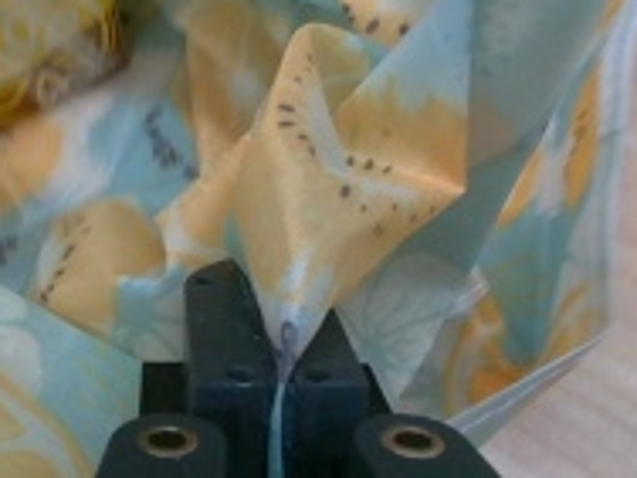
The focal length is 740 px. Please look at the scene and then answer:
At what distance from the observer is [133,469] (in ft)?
0.206

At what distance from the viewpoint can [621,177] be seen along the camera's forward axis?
17.3cm

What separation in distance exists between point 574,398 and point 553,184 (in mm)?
45

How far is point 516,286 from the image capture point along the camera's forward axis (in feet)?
0.522

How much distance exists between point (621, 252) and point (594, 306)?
0.046 feet

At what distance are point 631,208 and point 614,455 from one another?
54 mm

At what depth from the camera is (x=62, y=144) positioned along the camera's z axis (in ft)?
0.568

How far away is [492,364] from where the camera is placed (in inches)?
6.04

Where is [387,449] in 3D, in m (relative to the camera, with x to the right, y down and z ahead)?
(0.006, 0.019, 0.069)

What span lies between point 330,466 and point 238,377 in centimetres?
1.3

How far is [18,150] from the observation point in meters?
0.172

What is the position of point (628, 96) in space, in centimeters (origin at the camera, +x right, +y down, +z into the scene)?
(6.8, -3.2, 18.3)

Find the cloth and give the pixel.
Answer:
(323,164)

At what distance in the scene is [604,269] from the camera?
0.162 m

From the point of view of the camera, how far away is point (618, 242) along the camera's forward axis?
6.51 inches
